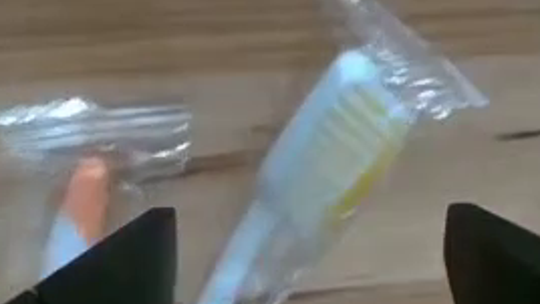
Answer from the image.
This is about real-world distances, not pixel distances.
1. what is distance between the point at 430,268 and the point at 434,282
0.5 cm
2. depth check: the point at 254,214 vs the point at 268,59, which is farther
the point at 254,214
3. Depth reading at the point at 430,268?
14.3 cm
